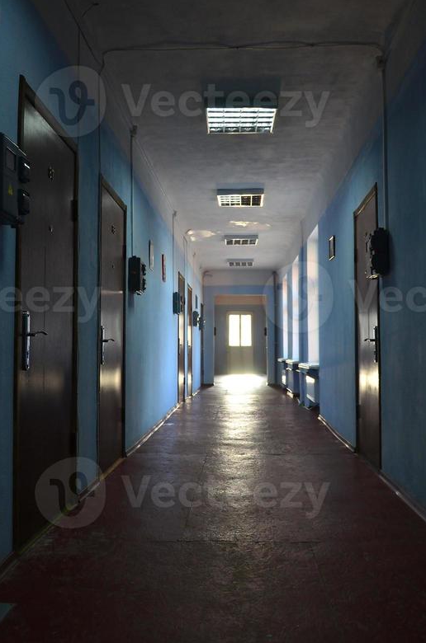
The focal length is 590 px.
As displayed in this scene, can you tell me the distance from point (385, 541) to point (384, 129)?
8.74ft

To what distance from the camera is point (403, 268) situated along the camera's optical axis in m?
3.56

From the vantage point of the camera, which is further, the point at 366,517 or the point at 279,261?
the point at 279,261

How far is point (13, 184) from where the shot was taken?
234 cm

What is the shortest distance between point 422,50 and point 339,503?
262 centimetres

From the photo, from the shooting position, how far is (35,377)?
2.87 meters

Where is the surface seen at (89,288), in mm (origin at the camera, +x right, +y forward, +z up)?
(-812, 3869, 221)

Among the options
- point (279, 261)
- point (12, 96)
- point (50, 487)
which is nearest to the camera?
point (12, 96)

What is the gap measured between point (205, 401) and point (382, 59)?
23.0ft

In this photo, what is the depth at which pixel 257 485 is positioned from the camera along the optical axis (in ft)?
12.9

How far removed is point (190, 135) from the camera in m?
5.53

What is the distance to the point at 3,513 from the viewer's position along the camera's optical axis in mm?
2487

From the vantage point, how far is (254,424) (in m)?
7.09

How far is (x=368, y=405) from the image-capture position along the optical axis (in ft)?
15.2

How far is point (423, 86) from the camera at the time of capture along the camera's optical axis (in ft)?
10.3

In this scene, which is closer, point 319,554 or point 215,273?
point 319,554

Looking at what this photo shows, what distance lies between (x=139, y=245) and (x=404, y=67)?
3.01 metres

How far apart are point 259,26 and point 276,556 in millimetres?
3108

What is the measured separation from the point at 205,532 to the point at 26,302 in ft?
4.75

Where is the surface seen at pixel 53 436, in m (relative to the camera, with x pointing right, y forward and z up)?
(-0.85, 3.16, -0.61)

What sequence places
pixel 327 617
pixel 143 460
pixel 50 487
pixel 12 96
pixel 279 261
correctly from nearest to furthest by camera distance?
pixel 327 617 < pixel 12 96 < pixel 50 487 < pixel 143 460 < pixel 279 261

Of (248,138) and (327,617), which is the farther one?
(248,138)

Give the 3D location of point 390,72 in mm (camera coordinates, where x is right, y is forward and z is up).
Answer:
(1181, 3853, 1660)
